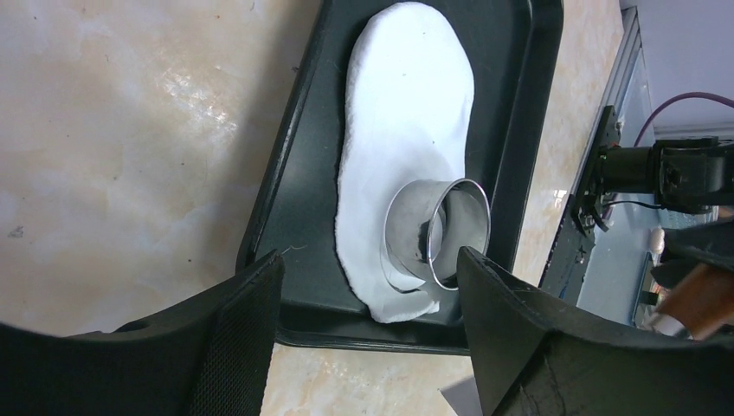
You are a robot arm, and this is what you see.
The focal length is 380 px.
So if I just push forward from here, do I pass within 0.051 meters of the black tray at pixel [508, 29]? Return a boolean.
False

